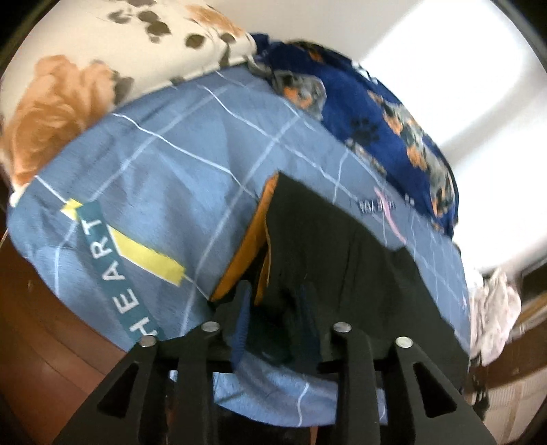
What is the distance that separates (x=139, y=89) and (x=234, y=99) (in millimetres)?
158

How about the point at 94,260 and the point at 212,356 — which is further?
the point at 94,260

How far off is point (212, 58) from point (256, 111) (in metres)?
0.162

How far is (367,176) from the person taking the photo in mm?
402

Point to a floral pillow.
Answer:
[68, 95]

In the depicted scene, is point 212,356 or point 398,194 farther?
point 398,194

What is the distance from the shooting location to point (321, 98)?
1.216ft

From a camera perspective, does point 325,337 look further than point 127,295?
No

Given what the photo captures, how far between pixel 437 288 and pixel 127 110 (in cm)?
71.0

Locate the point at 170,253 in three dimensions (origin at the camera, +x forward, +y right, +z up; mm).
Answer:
(158, -85, -18)

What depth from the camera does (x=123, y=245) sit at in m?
0.140

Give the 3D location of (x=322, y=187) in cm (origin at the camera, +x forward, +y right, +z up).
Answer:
(30.8, 7.4, 6.7)

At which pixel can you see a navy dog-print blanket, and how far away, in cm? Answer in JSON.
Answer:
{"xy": [386, 113], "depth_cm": 39.3}

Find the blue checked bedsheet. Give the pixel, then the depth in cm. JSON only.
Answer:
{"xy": [164, 170], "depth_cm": 18.9}

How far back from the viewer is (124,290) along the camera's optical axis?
4.87 inches

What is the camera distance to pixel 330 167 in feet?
1.130

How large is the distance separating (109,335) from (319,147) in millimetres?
400

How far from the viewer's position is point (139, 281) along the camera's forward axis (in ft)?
0.444

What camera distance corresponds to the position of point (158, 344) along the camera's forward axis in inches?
2.56

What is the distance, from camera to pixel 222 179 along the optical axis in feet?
0.708
